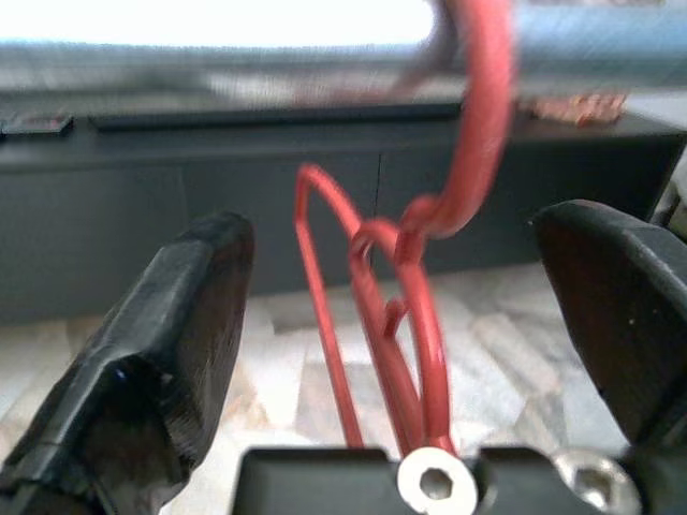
How far back from the spot at 669,361 is the spot at 433,333 along the optical axis?
Options: 1.0 in | 0.5 in
1.0 in
Does the spot at 60,18 appear closer to the camera than the spot at 671,37 in this picture?
Options: No | Yes
Yes
How long would a straight line from the spot at 669,361 to the spot at 398,23 be?
Options: 1.9 in | 3.0 in
3.0 in
How far is the spot at 433,333 located from the spot at 645,426?
Options: 2.1 in | 1.5 in | 3.0 in | 1.0 in
1.5 in
Compute the depth of the spot at 110,34 in camera coordinates.
Options: 3.1 in | 6.4 in
3.1 in
The spot at 398,23 closer than 1 in to the lens?
Options: No | Yes
No
Depth reading at the spot at 645,426?
Options: 2.7 in | 1.7 in
2.7 in
